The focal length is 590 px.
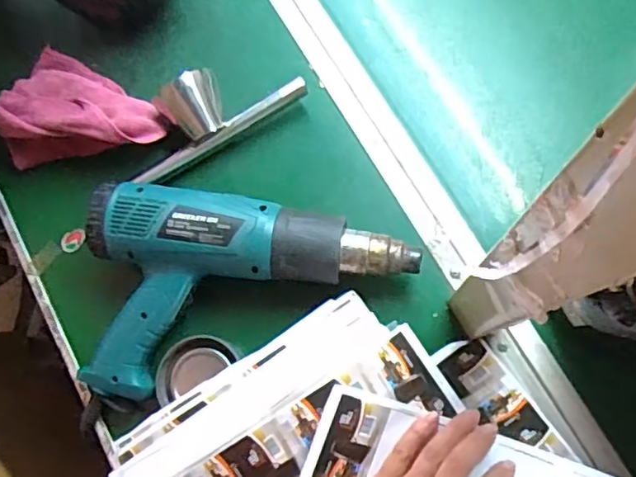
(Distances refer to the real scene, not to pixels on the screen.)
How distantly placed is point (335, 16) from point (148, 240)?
0.29 metres

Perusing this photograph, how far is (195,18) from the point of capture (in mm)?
609

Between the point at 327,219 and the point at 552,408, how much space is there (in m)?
0.25

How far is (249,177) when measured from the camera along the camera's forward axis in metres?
0.57

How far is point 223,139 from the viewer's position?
556mm

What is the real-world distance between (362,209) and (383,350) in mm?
147

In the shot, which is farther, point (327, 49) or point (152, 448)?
point (327, 49)

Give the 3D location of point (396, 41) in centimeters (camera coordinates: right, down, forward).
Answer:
(7.8, -19.6, 58.7)

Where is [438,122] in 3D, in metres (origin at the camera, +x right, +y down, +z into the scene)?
(0.115, -0.111, 0.562)

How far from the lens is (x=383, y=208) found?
55.1cm

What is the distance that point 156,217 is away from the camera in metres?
0.49

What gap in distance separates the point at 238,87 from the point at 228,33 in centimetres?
6.2

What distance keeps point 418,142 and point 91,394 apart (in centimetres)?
37.3

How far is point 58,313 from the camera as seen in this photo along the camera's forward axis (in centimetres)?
57.5

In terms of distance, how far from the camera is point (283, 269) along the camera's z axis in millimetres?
492

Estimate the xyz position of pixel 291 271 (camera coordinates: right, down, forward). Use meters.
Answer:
(-0.022, 0.027, 0.490)

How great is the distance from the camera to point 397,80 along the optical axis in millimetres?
576

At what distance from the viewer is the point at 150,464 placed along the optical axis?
0.49 metres

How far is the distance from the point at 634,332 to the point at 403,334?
174 millimetres

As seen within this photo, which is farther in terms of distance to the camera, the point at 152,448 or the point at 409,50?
the point at 409,50

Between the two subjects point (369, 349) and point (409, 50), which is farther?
point (409, 50)
